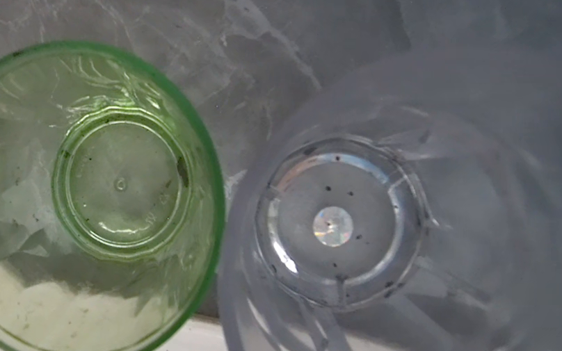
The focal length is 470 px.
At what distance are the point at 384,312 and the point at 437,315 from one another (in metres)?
0.02

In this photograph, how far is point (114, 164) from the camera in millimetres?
175

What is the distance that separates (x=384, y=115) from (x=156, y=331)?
117 mm

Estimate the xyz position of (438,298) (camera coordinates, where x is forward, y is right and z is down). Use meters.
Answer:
(0.195, 0.051, 0.041)

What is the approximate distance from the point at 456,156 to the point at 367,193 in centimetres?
3.1

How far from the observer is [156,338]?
0.339 feet

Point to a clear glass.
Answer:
(462, 277)

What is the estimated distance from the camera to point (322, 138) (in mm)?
187

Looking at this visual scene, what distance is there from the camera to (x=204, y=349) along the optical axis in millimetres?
181

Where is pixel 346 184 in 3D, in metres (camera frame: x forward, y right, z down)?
(0.189, 0.020, 0.003)

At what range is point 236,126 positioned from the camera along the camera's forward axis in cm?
18.2

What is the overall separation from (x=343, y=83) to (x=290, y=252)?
0.201ft

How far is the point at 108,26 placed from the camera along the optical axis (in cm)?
17.2

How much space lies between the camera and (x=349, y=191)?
0.19 m

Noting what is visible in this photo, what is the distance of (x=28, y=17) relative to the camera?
0.17m
